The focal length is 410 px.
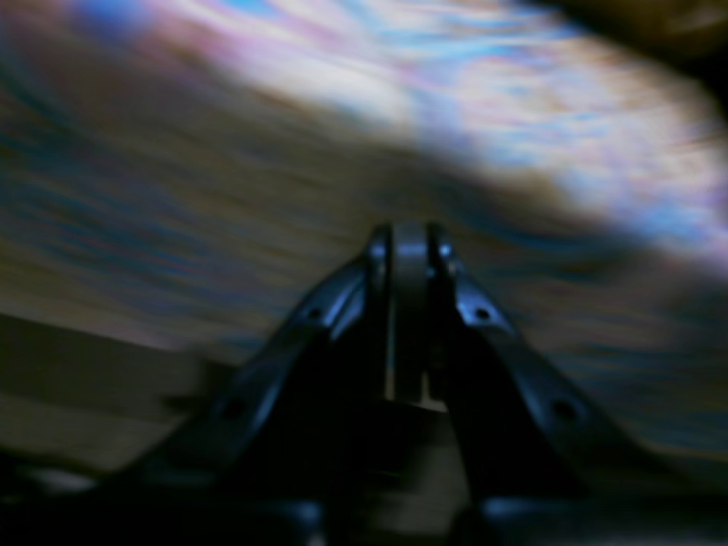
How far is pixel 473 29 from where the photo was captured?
0.551ft

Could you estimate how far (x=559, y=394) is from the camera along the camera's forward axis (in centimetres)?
6.1

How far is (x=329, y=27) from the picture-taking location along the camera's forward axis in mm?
138

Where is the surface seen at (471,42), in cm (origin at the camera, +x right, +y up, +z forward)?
(4.3, 9.2, 16.2)

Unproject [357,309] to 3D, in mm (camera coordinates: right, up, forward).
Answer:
(-1, -8, 97)

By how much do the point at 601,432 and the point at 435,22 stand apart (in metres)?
0.162

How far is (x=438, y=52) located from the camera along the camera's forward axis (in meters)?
0.151

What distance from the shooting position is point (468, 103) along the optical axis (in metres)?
0.139

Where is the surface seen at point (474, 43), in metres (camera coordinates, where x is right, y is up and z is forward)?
(0.045, 0.092, 0.162)

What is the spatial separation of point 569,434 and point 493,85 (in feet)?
0.442

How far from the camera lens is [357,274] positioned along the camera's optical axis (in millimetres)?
101

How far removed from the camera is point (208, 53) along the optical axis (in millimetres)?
118

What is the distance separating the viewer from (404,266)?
0.100 m

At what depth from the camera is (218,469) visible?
2.14 inches
